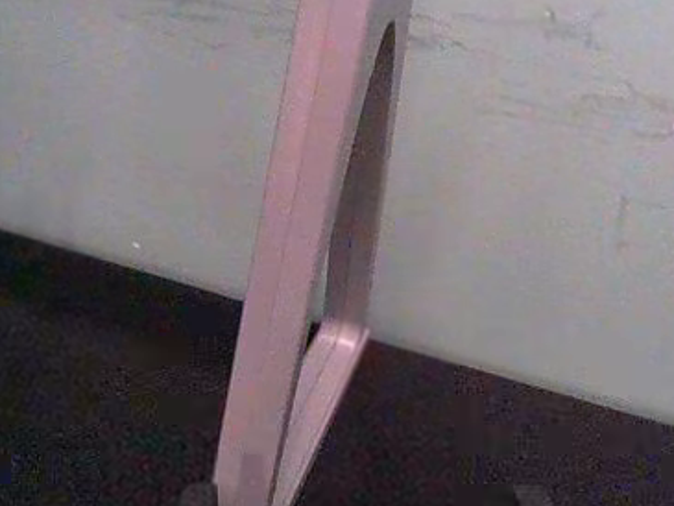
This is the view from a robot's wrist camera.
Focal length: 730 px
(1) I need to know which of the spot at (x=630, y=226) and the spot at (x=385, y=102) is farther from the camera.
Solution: The spot at (x=630, y=226)
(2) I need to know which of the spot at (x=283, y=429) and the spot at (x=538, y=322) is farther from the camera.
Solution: The spot at (x=538, y=322)
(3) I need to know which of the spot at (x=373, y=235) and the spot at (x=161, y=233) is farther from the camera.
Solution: The spot at (x=161, y=233)
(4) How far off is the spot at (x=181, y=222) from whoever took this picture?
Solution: 42.0 cm
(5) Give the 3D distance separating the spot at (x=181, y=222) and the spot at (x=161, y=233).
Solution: 1.7 cm
